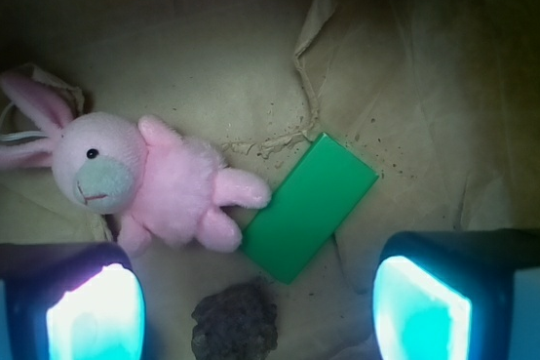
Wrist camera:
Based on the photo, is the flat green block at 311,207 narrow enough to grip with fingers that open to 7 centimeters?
Yes.
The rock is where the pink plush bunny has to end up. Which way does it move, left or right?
Right.
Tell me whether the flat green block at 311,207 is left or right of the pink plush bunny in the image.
Right.
